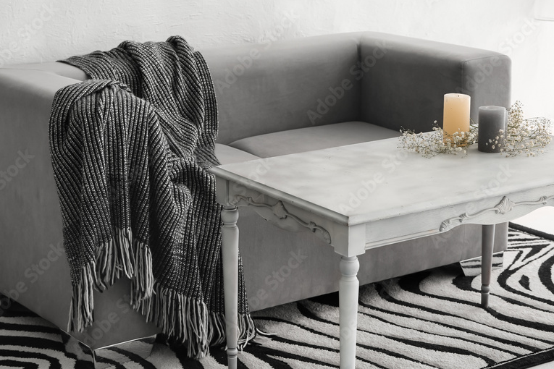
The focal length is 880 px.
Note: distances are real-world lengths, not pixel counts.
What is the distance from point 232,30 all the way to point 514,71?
1.42 m

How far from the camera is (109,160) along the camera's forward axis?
2.09 m

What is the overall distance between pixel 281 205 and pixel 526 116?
8.09 ft

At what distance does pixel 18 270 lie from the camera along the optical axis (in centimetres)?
245

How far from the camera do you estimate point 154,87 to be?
2.57 m

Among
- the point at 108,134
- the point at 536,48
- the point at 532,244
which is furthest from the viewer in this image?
the point at 536,48

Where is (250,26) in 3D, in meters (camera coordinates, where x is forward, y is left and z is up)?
(3.23, 0.10, 0.58)

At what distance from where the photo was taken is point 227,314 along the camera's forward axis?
218 centimetres

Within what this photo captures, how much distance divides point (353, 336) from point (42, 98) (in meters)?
0.99

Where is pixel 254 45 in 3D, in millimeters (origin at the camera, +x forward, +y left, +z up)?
(2973, 75, 469)

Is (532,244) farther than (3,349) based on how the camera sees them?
Yes

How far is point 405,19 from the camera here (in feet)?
11.8

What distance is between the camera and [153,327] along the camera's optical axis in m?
2.24

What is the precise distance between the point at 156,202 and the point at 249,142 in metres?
0.75

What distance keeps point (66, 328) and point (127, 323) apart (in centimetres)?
17

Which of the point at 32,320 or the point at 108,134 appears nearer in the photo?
the point at 108,134

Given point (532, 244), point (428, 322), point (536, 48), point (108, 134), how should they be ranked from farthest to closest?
point (536, 48), point (532, 244), point (428, 322), point (108, 134)

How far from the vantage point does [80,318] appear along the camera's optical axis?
83.1 inches

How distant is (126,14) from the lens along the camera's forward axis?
297cm

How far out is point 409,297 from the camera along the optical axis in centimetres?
266

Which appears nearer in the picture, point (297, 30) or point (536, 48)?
point (297, 30)

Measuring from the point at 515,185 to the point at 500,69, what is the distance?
0.92m

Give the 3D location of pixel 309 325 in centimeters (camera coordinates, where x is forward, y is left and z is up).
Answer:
(246, -9, -39)
